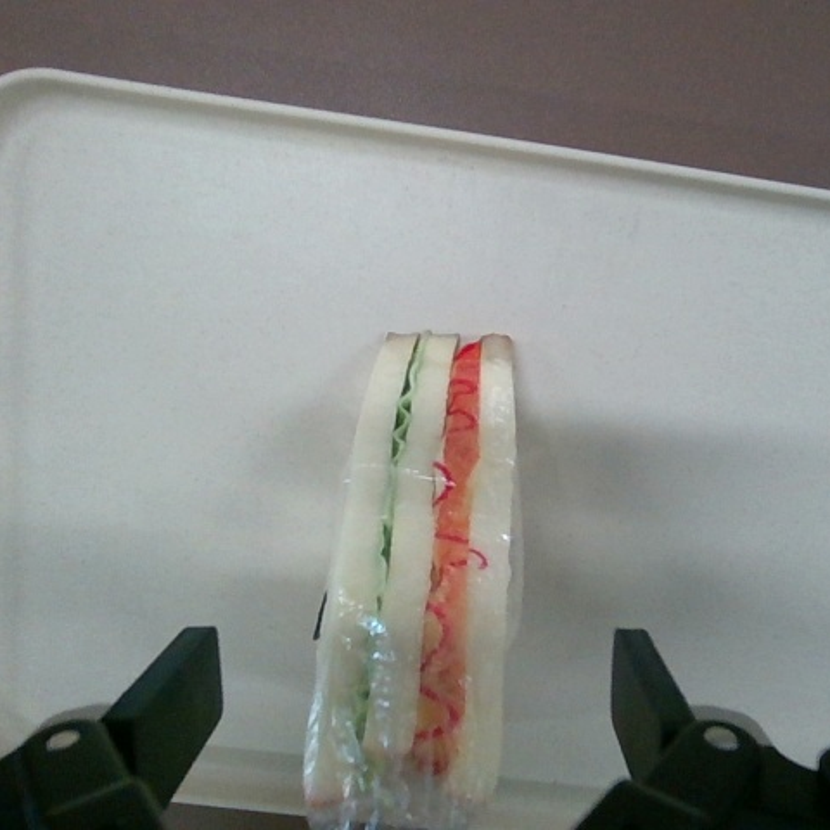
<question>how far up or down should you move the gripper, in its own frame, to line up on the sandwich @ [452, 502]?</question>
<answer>You'd move 0.022 meters up.</answer>
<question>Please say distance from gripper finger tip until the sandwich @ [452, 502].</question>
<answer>It measures 0.048 meters.</answer>
